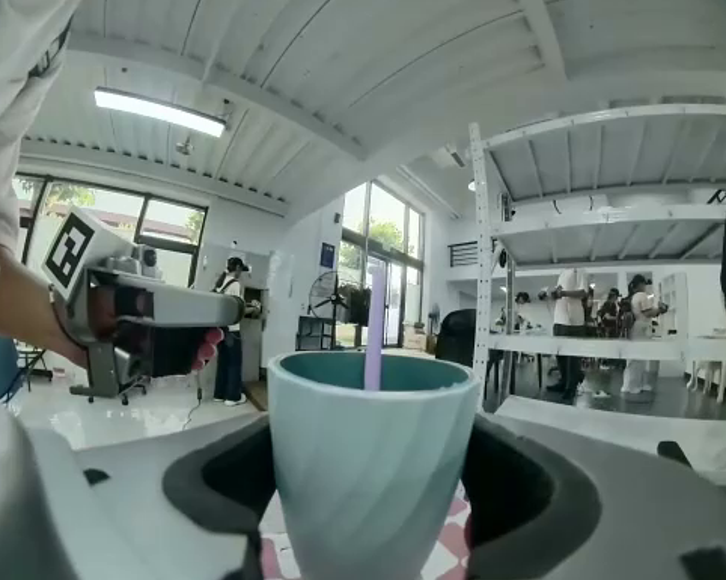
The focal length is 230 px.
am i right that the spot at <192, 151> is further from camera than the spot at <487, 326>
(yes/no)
yes
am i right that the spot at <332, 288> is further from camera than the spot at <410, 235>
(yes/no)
no
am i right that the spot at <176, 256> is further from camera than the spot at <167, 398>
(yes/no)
yes
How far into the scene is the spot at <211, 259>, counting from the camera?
Close to 2.54 m.
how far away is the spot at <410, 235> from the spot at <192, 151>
That's roughly 5.02 m.
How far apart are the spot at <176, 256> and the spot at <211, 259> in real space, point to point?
The distance is about 0.86 m.
